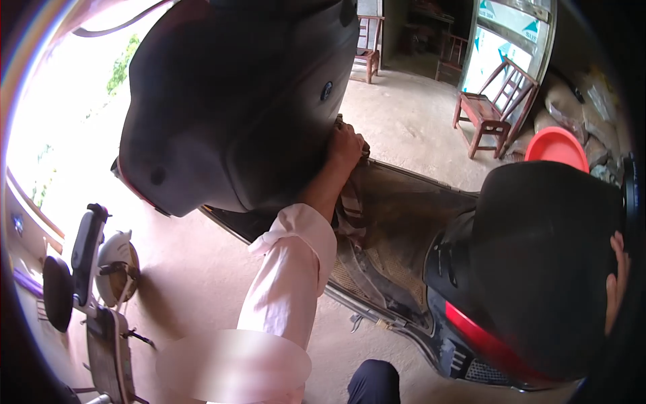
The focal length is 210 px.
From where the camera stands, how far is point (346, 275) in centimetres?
52.9

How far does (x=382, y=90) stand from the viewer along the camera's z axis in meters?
1.538

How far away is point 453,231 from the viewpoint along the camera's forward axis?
1.393ft

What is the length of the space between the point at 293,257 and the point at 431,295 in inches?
15.24

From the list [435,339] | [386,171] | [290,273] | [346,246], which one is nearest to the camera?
[290,273]

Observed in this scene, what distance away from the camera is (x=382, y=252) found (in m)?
0.529

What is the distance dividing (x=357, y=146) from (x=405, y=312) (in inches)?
16.50

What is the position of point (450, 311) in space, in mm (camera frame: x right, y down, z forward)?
(285, 235, 345)

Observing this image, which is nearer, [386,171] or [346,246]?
[346,246]

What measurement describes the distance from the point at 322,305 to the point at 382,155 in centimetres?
84.4

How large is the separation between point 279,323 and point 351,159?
0.336m

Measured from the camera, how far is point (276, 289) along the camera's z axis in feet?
0.684

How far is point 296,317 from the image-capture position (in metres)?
0.192

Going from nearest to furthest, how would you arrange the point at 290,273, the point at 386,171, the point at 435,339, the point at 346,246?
the point at 290,273
the point at 435,339
the point at 346,246
the point at 386,171

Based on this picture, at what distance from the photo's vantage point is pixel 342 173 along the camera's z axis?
15.43 inches

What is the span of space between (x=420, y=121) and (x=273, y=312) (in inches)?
59.30

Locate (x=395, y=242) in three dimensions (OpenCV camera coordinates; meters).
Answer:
(0.202, 0.105, 0.531)

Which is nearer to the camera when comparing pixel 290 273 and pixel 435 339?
pixel 290 273

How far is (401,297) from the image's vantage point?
0.460m

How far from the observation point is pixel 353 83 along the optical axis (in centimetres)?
161.9

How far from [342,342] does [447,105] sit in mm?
1851

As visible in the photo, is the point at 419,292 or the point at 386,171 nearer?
the point at 419,292

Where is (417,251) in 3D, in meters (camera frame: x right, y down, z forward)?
(0.257, 0.127, 0.502)
